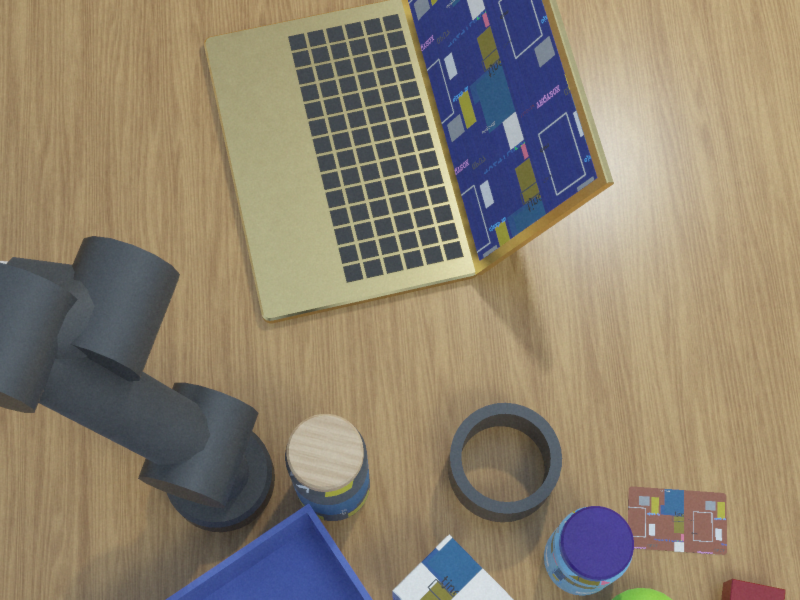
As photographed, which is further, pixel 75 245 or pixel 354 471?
pixel 75 245

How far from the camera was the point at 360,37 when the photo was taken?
1253 mm

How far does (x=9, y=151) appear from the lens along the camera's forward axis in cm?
122.6

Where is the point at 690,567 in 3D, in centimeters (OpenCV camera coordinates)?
(25.1, 23.1, 110.3)

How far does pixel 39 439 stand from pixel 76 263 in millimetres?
331

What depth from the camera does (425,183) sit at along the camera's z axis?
120.4 cm

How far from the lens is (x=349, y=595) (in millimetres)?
1091

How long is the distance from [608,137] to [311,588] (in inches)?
20.06

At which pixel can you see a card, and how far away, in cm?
[678, 520], 111.5 cm

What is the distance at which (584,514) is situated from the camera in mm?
1012

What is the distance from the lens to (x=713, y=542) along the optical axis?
1.109 m

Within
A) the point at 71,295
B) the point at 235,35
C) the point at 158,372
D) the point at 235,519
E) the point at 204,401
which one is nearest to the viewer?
the point at 71,295

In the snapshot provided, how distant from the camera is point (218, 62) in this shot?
48.98 inches

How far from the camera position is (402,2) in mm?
1265

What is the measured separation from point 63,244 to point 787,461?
0.690 meters

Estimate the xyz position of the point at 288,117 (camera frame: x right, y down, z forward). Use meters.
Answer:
(-0.107, -0.175, 1.225)

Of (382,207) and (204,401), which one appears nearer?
(204,401)

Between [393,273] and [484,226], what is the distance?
0.094 metres
